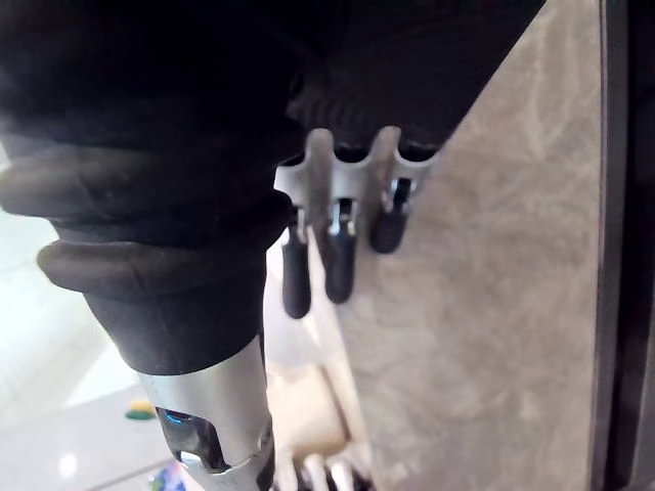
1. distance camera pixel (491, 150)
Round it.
0.17 meters
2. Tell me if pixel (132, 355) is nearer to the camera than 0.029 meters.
No
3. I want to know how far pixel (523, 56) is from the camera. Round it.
0.16 meters
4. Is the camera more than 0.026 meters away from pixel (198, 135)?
Yes
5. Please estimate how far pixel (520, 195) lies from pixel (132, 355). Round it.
0.21 meters
